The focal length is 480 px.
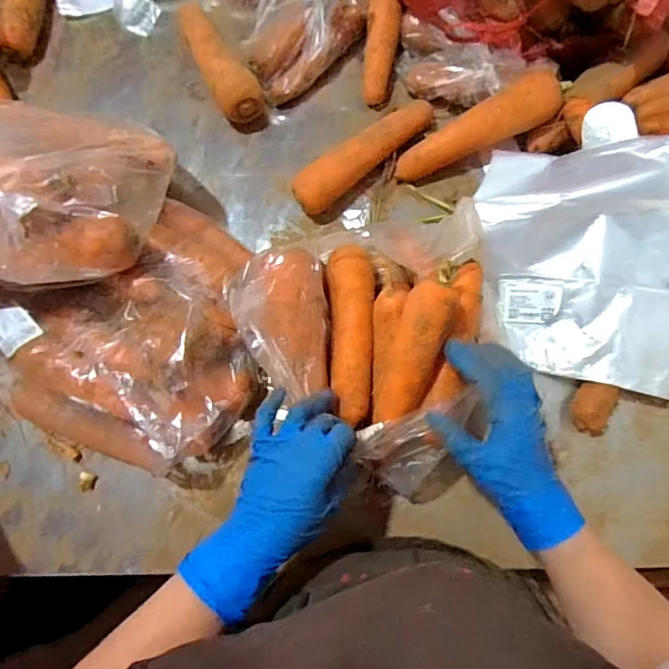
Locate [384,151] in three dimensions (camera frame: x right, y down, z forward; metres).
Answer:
(0.059, -0.213, 0.557)

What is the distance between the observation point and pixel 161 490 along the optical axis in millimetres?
512

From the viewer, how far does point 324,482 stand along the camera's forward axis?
373mm

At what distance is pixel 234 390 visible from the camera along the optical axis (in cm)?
48.8

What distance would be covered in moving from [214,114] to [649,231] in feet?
1.714

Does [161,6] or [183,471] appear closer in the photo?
[183,471]

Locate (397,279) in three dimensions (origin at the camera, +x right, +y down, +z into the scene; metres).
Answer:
(0.063, -0.054, 0.467)

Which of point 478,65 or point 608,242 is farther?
point 478,65

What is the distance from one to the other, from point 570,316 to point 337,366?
256 mm

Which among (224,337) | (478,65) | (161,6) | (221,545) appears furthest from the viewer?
(161,6)

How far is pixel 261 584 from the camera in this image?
34.8cm

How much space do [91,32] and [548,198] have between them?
0.614m

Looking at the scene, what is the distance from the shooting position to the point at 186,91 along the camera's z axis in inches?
24.68

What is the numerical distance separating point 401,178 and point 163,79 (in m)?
0.336

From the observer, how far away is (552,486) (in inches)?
14.72

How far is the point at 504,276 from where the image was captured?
1.728ft

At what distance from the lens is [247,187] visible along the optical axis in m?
0.596

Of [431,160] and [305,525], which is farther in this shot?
[431,160]

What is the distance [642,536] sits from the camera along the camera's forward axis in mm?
468

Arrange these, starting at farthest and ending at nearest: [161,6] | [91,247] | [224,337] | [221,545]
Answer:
1. [161,6]
2. [224,337]
3. [91,247]
4. [221,545]

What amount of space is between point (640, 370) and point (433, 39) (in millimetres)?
452

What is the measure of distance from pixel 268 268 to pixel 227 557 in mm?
239

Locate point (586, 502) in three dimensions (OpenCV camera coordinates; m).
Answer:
(0.261, 0.174, 0.481)
